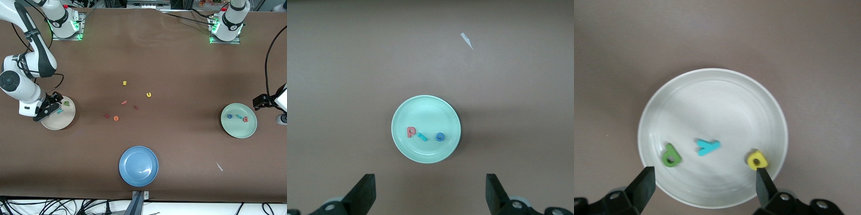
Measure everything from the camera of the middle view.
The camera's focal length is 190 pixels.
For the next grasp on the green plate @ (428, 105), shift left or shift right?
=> left
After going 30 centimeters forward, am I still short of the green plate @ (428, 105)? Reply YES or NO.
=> YES
